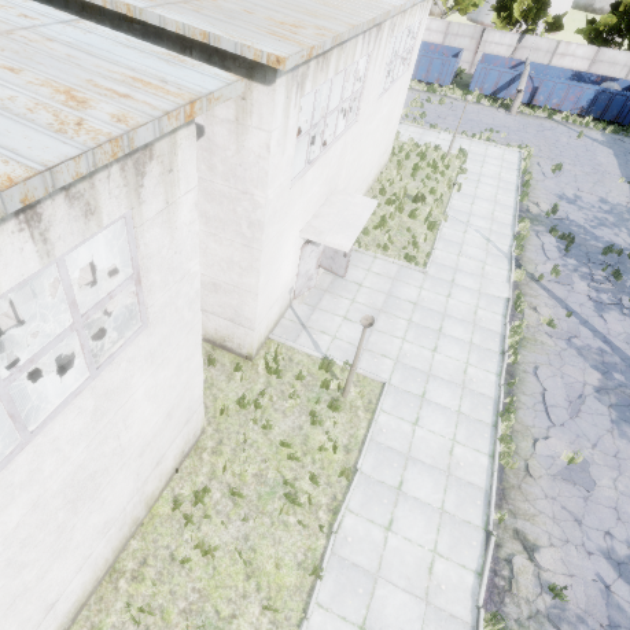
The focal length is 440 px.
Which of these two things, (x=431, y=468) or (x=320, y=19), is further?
(x=431, y=468)

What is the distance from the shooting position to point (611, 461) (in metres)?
12.3

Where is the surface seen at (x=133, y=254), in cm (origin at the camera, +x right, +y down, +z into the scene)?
(-241, -80, 557)

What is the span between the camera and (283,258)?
1201cm

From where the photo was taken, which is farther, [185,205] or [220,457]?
[220,457]

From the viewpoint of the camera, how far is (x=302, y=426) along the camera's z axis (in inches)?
451

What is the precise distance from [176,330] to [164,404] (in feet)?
5.19

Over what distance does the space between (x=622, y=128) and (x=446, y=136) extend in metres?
14.9

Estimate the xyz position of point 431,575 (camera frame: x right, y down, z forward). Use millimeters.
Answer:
(2340, 5347, 9427)

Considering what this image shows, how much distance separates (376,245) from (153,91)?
45.3 feet

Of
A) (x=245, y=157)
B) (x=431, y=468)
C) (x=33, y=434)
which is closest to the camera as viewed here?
(x=33, y=434)

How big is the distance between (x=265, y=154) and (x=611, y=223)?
2084 centimetres

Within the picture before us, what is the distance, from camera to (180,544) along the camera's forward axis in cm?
892

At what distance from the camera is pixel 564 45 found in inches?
1524

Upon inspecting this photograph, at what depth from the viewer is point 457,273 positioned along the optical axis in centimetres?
1763

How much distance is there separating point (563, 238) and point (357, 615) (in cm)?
1826

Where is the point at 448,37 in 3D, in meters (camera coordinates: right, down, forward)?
(11.92, -25.33, 40.88)

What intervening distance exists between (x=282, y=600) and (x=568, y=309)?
1412 centimetres

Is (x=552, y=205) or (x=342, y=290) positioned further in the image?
(x=552, y=205)

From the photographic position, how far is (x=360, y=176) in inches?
721

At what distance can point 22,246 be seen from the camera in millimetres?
3810

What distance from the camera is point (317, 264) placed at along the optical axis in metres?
14.8

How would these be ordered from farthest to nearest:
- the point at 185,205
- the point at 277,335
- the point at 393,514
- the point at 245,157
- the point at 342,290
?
1. the point at 342,290
2. the point at 277,335
3. the point at 393,514
4. the point at 245,157
5. the point at 185,205
